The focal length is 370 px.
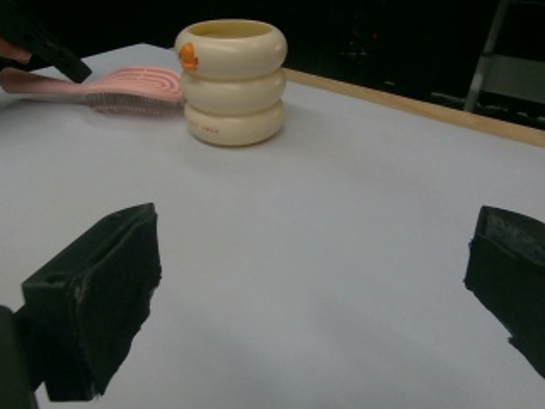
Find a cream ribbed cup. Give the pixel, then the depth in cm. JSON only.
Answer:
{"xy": [230, 80], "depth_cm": 31.8}

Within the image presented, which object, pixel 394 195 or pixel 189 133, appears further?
pixel 189 133

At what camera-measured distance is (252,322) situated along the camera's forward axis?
204 mm

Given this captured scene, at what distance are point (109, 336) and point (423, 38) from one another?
1.93 metres

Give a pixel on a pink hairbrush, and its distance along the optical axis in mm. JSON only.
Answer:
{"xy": [131, 84], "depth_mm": 406}

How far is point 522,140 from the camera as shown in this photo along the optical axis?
39.8 centimetres

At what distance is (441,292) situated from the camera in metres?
0.22

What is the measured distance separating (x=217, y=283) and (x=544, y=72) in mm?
1664

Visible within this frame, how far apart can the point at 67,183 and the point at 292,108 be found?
9.91 inches

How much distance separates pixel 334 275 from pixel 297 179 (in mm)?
109

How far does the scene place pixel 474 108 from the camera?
5.139 feet

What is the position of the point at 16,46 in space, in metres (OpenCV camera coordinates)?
(-0.252, -0.155, 0.363)

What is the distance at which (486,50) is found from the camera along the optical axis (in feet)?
4.73

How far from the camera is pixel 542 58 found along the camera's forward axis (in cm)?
139.9

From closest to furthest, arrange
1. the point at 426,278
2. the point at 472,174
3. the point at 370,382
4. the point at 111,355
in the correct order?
the point at 111,355, the point at 370,382, the point at 426,278, the point at 472,174

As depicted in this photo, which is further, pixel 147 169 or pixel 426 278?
pixel 147 169

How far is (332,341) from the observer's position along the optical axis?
7.64 inches

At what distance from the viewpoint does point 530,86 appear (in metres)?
1.43

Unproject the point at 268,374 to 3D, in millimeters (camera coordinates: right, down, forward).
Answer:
(-2, 83, 180)
